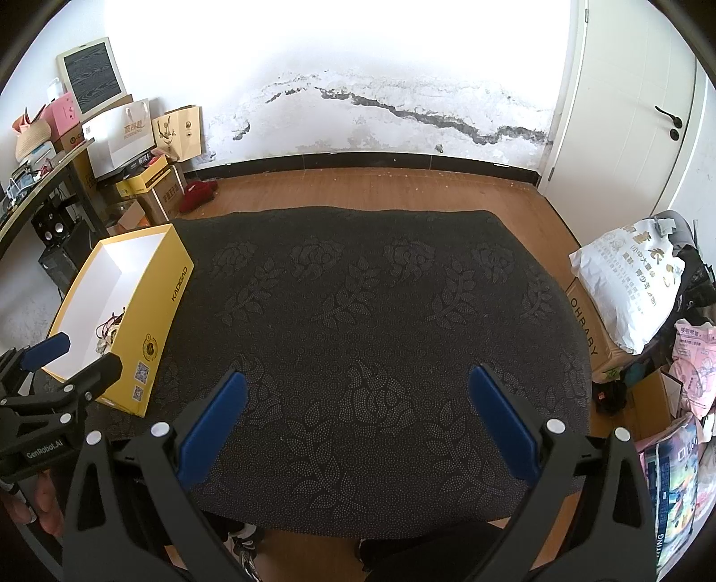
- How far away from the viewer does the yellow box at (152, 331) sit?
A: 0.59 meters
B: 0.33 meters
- B
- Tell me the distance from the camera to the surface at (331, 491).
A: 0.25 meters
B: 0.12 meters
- A
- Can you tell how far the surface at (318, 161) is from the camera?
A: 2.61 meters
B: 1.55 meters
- B
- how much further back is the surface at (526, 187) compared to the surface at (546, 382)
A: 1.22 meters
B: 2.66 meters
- A
